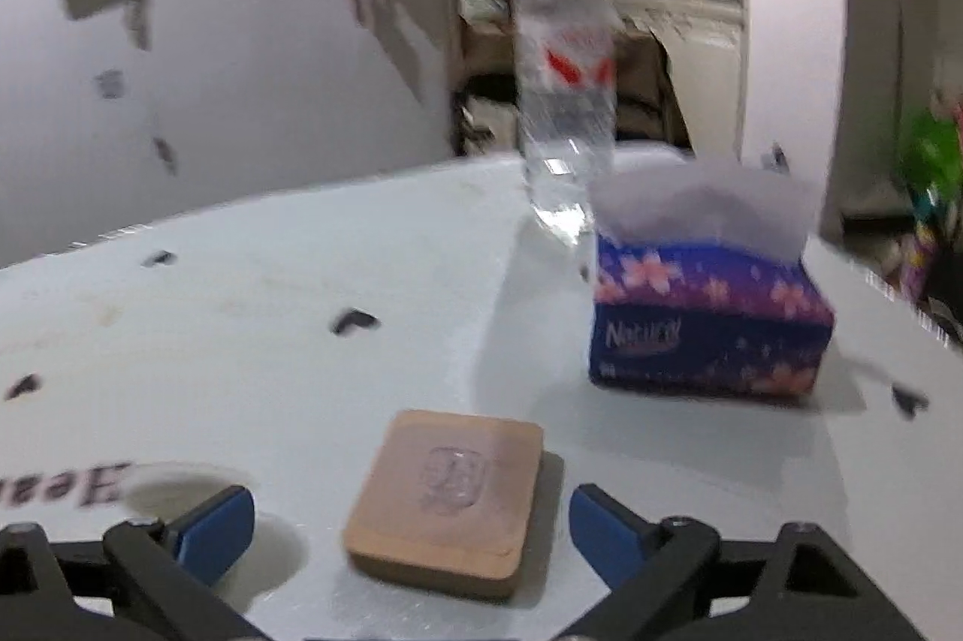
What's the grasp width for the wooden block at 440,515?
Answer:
Approx. 61 mm
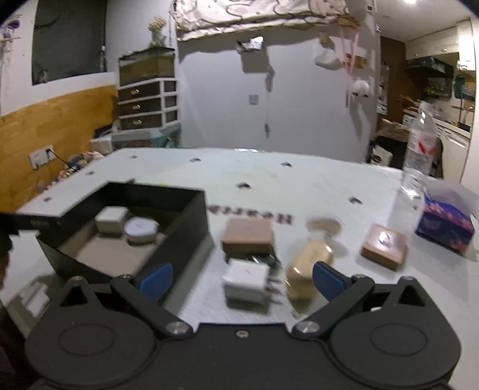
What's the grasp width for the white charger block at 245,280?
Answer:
Approx. 44 mm
